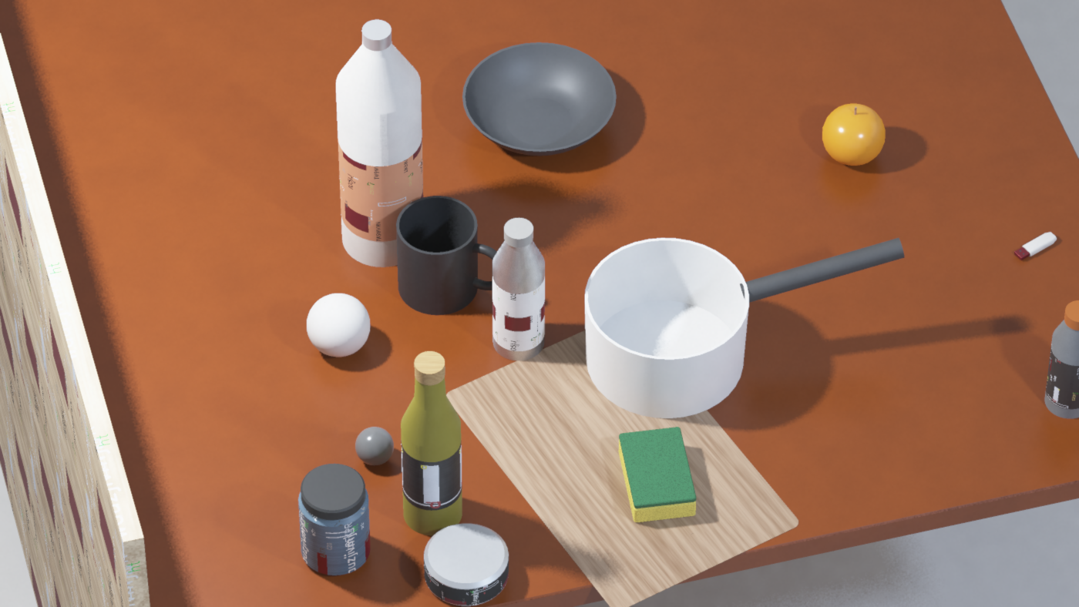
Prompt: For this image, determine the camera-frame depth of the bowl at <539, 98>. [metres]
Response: around 5.21m

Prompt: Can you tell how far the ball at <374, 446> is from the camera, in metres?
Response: around 4.83m

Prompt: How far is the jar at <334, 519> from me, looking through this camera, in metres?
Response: around 4.69m

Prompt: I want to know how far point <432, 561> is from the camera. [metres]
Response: around 4.73m

